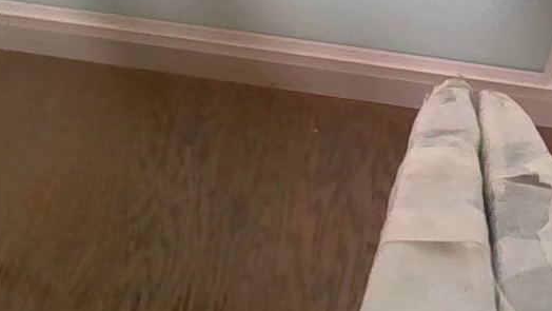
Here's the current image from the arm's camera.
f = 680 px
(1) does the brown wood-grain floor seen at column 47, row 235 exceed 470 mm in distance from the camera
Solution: Yes
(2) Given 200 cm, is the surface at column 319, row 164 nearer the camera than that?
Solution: Yes
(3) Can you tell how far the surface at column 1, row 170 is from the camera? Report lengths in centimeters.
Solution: 86.8 cm, roughly.
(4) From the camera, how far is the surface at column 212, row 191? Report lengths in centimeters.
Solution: Around 81.6 cm.
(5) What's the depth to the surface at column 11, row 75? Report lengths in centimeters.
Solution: Close to 92.5 cm.
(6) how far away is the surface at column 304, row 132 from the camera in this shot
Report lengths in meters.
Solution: About 0.828 m from the camera.
